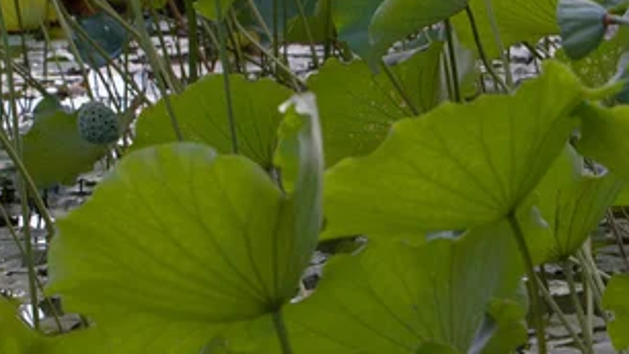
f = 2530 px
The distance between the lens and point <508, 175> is 3.58 metres.
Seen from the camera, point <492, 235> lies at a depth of 3.74 metres.
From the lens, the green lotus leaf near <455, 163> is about 3.52 metres away.
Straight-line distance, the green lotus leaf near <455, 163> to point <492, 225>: 0.22 metres.
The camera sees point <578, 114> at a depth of 3.49 metres.
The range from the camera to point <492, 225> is 3.70 metres.
